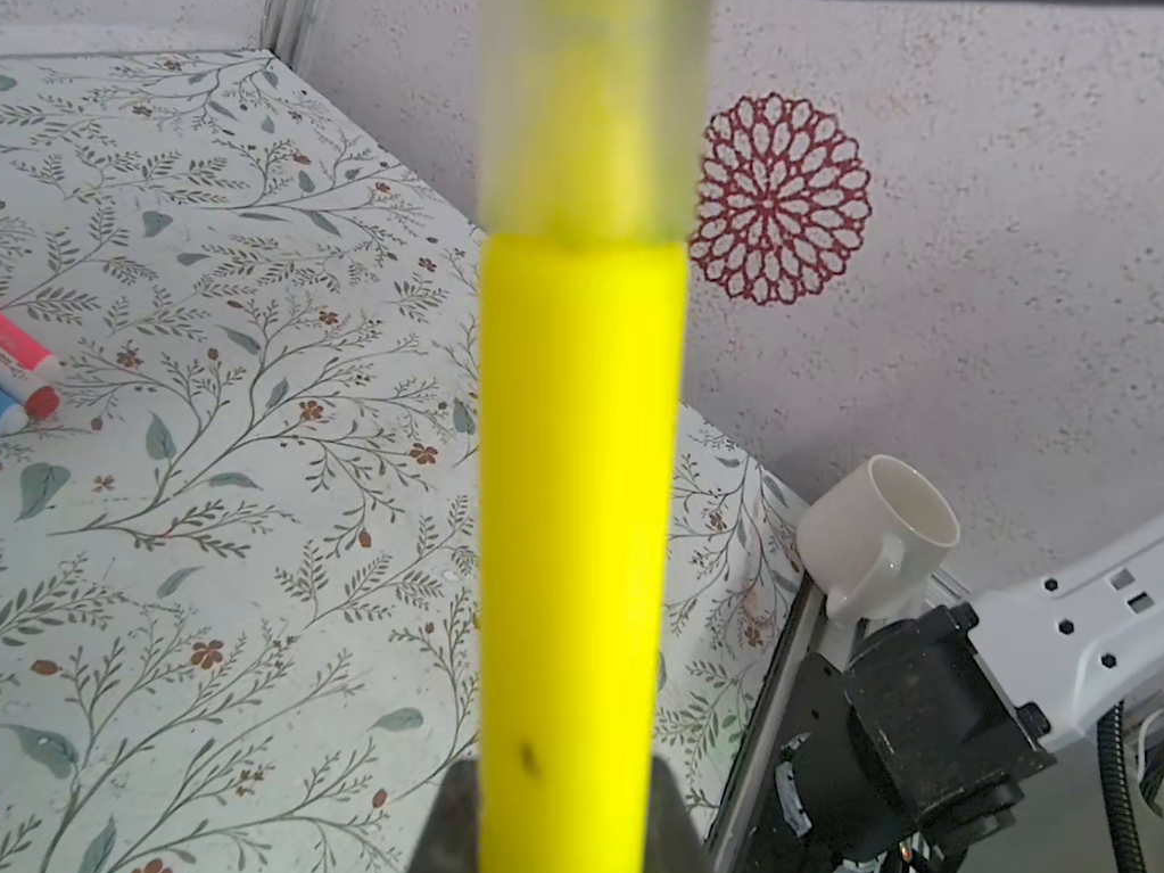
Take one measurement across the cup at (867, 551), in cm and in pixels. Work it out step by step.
Real size ~ 11.7 cm
Endpoints: (821, 591), (939, 491)
Apparent size = sqrt((939 - 821)**2 + (591 - 491)**2) = 155 px
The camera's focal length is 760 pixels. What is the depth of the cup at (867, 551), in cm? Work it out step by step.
Distance from the camera = focal length * real size / apparent size = 760 * 11.7 / 155 = 57.4 cm
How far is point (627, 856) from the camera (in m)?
0.07
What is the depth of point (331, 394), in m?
0.50
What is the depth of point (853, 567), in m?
0.56
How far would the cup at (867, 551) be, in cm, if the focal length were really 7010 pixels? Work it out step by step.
Distance from the camera = focal length * real size / apparent size = 7010 * 11.7 / 155 = 529.1 cm
